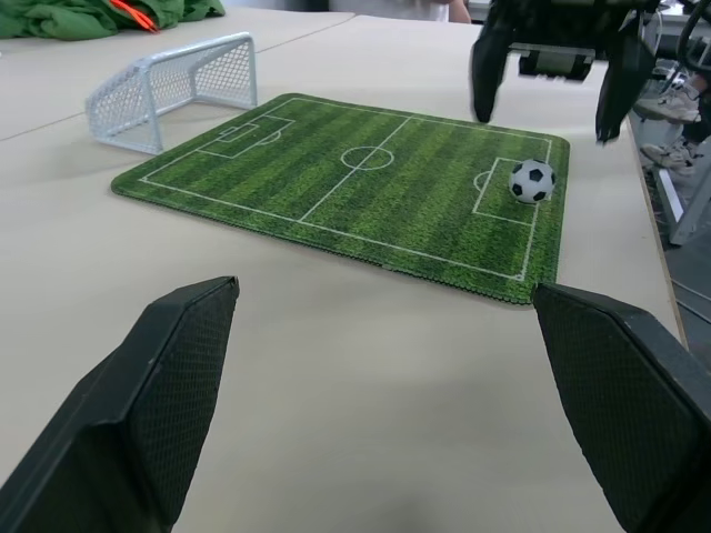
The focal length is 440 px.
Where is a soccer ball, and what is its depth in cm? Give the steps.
Position in the image: (531, 182)
Endpoints: (525, 203), (539, 161)
Size in the image = √((539 − 525)² + (203 − 161)²) = 44 px
Physical size ≈ 2.2 cm
Distance = focal length × physical size / size in the image = 440 × 2.2 / 44 = 22.0 cm
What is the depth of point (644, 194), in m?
0.26
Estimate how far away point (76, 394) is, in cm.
5.9
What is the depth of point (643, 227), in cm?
22.9
